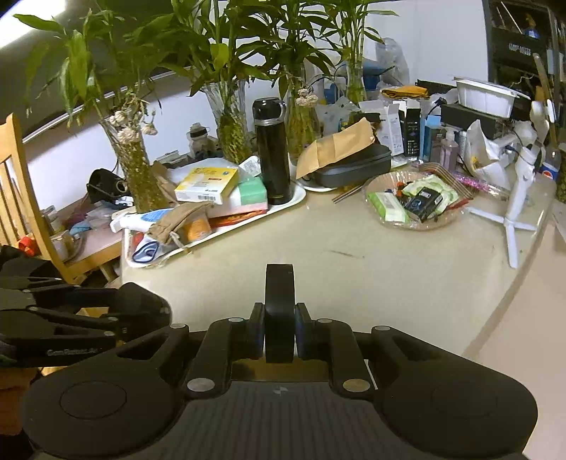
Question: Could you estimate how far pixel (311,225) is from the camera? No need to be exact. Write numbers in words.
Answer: Fifty-three centimetres.

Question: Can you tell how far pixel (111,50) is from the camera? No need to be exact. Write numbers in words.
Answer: Thirty-two centimetres.

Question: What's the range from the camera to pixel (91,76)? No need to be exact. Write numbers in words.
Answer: Thirty-one centimetres.

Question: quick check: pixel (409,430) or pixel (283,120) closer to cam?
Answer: Pixel (409,430).

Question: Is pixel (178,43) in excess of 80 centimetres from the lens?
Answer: Nope.

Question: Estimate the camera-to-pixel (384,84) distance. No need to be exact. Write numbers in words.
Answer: Ninety-five centimetres.

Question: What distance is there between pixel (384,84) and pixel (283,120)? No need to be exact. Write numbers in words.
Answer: Seventy-nine centimetres.

